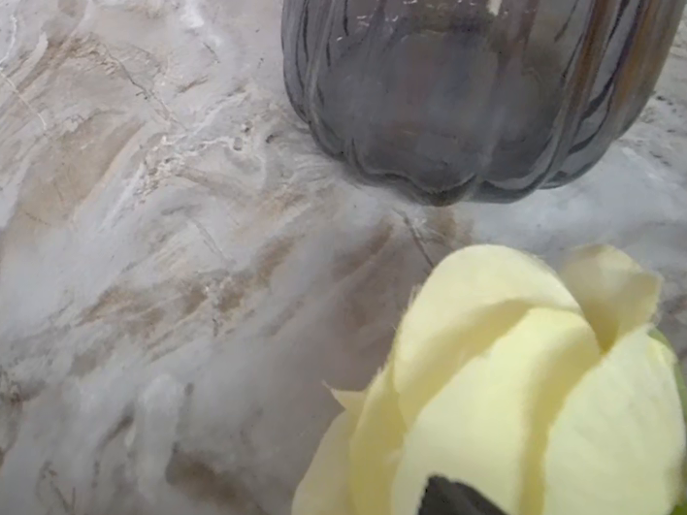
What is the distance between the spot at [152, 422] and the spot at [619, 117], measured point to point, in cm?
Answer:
They're about 14.6cm apart.
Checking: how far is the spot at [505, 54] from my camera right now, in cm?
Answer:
Looks like 17.5cm.
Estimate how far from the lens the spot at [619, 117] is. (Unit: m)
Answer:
Somewhere near 0.206m.
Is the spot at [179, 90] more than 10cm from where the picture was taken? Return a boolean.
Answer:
True
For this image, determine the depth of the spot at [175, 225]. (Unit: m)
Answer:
0.210m.
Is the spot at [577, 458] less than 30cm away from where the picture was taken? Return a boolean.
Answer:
True
